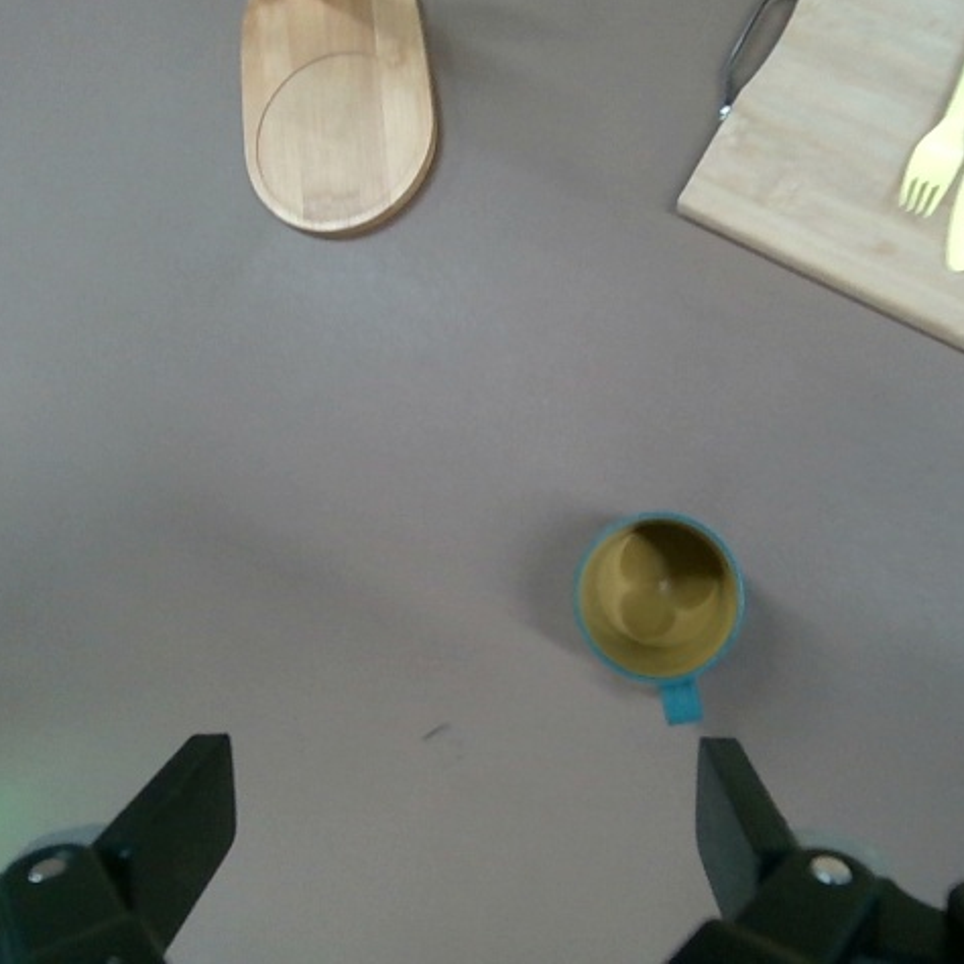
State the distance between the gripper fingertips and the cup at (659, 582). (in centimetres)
about 31.4 centimetres
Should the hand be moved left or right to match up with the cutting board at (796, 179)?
right
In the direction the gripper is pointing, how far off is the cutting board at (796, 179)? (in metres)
about 0.323 metres
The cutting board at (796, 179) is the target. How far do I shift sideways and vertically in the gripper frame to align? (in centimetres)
17.7 centimetres right / 21.6 centimetres up
